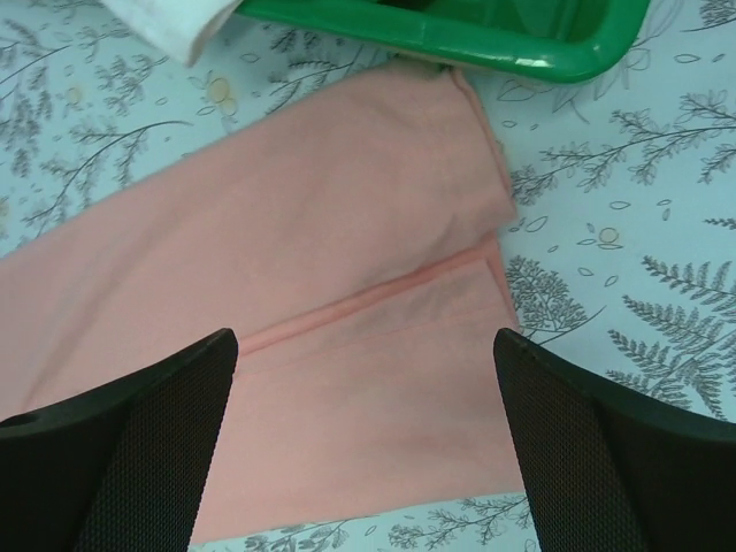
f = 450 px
**Suppose the photo fades out column by column, beginning on the right. Is the green tray located at column 553, row 40 gone before the middle of the picture?
a) yes
b) no**
a

**Measured horizontally, which side edge of the photo is a shorter distance from the green tray located at column 553, row 40: right or left?
a) right
b) left**
a

